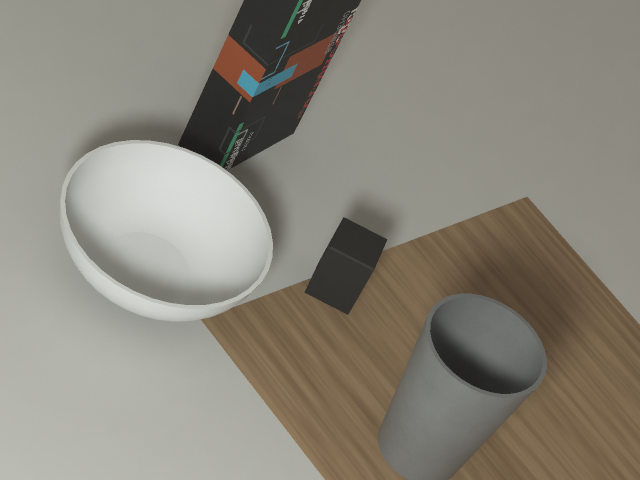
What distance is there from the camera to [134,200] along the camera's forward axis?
1.472 meters

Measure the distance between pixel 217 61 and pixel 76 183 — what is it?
5.18 inches

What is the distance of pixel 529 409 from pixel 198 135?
293mm

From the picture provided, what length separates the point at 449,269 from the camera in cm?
155.6

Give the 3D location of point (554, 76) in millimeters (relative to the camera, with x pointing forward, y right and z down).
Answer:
(1747, 185, -129)

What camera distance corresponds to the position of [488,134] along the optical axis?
167.0cm

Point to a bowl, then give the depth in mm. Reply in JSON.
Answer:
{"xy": [163, 230], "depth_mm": 1473}

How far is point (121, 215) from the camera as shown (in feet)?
4.809

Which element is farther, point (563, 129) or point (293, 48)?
point (563, 129)

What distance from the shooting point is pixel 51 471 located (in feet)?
4.316

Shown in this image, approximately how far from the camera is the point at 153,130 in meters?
1.541

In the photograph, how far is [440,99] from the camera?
167.7 cm

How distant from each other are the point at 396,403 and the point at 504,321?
3.35 inches

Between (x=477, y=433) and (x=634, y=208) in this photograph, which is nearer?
(x=477, y=433)

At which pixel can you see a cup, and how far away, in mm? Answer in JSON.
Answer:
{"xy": [449, 407], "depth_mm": 1349}

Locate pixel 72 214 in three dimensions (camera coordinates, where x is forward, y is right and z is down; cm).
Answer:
(142.9, -15.9, -1.6)

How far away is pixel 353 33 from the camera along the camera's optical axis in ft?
5.551

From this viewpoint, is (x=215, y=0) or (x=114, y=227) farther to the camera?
(x=215, y=0)

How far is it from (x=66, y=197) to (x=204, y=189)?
10.5cm
